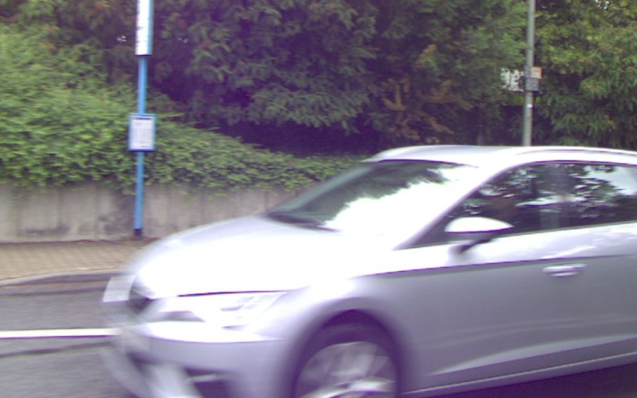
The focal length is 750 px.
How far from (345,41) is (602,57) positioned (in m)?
5.22

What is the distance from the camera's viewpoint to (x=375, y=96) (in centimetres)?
1251

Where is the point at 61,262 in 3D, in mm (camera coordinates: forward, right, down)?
(7864, -2730, 649)

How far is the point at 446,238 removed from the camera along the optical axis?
416cm

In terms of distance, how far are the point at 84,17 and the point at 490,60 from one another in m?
6.17

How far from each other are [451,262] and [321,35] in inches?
291

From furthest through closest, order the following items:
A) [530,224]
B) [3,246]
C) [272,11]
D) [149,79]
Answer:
[149,79] → [272,11] → [3,246] → [530,224]

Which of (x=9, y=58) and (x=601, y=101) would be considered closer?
(x=9, y=58)

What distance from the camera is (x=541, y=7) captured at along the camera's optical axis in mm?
13353

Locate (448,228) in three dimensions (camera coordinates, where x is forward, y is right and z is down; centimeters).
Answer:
(426, 70, 15)

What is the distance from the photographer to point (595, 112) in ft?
45.6

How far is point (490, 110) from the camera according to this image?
1513cm

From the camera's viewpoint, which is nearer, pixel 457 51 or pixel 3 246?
pixel 3 246

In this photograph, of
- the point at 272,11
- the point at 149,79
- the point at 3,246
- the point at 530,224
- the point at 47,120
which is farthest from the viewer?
the point at 149,79

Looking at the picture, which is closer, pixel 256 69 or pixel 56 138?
pixel 56 138

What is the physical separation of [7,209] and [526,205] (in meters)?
6.97

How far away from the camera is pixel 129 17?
10.1m

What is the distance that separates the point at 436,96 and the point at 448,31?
998 mm

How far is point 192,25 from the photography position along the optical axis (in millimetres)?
10245

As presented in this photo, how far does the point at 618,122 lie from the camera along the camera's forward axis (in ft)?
48.2

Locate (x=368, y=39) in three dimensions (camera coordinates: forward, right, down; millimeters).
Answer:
(12730, 831, -2602)

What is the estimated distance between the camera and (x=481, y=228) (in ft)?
14.0

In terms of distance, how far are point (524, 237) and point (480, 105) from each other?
440 inches
